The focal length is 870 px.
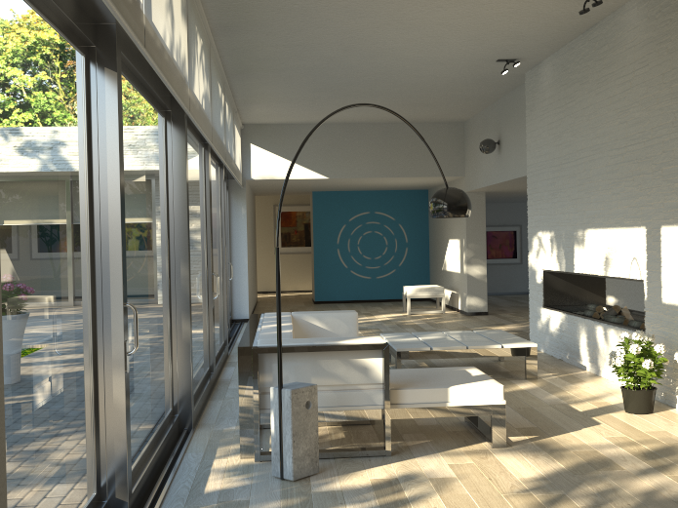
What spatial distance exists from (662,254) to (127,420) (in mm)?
4085

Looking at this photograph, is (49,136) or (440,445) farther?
(440,445)

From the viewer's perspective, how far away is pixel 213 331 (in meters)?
7.55

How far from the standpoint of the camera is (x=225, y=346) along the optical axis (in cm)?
944

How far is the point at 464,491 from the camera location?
4188mm

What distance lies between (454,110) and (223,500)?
9.03m

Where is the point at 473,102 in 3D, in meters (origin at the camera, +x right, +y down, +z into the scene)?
(1.82, -2.04, 11.62)

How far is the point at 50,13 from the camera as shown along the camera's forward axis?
10.5 feet

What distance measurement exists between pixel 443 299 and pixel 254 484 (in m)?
9.91

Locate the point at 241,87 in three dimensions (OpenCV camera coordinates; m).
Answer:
(-1.14, -1.95, 10.14)

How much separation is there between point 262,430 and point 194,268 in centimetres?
146

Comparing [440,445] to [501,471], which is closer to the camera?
[501,471]

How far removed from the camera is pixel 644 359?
589 centimetres

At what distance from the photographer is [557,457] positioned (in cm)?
478

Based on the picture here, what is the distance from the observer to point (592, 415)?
5866 mm

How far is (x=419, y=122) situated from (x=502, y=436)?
9.00 metres

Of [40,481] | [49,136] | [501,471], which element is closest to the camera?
[40,481]

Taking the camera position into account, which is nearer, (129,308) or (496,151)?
(129,308)

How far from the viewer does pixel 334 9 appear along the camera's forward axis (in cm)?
679

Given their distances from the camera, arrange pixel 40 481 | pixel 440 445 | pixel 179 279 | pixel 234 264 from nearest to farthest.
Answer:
pixel 40 481 < pixel 440 445 < pixel 179 279 < pixel 234 264

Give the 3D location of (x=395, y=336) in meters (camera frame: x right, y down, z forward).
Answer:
(0.54, 0.79, 8.21)

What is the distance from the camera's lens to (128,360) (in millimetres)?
3891

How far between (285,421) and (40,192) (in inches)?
76.3
